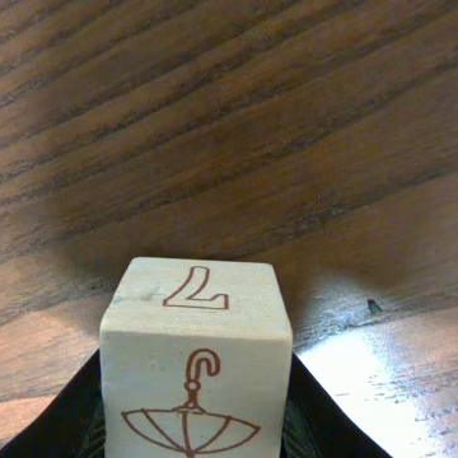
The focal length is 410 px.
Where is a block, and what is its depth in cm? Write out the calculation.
Pixel: (195, 325)
Opposite edges: (101, 358), (290, 358)
Size in the image = 290 − 101 = 189 px
Real size ≈ 3.3 cm
Depth = focal length × real size / size in the image = 410 × 3.3 / 189 = 7.2 cm
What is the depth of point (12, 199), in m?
0.10
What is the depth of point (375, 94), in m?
0.08
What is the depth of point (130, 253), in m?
0.10
